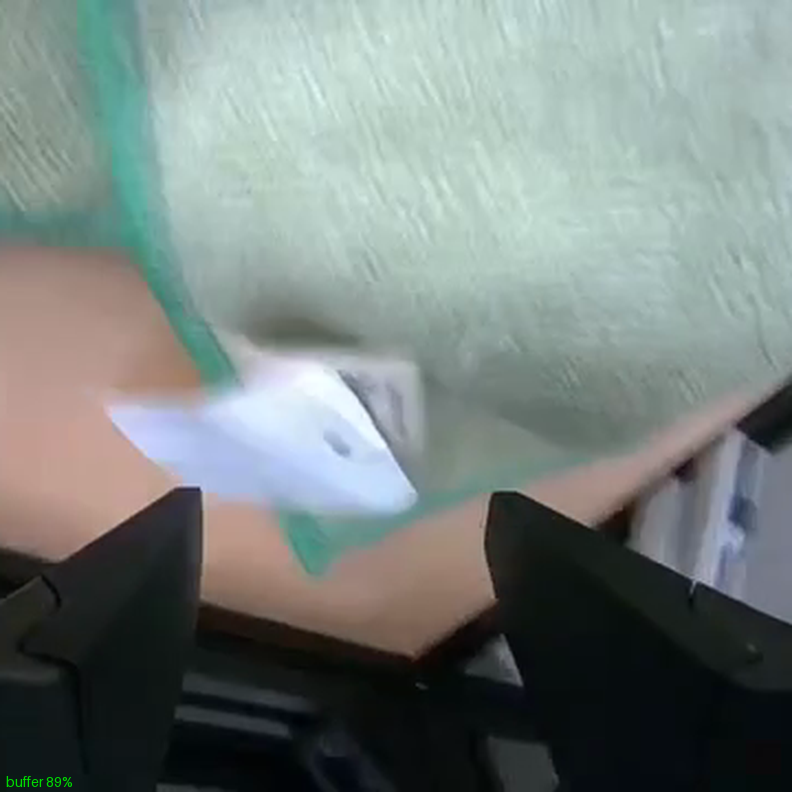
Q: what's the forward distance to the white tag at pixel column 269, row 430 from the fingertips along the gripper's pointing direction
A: 2.0 cm
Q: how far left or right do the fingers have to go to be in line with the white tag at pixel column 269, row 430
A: Left 1.4 cm
